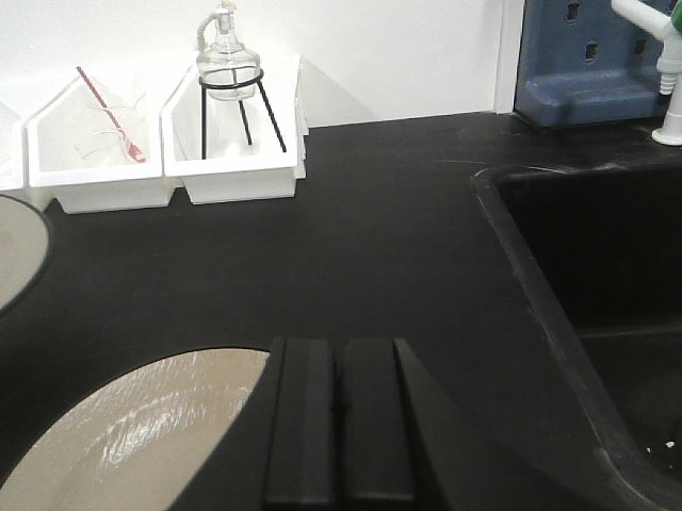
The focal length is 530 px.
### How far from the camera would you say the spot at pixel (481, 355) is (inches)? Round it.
About 17 inches

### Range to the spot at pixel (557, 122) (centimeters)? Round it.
About 70 centimeters

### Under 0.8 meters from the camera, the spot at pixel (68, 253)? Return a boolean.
True

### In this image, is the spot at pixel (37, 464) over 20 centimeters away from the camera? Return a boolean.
True

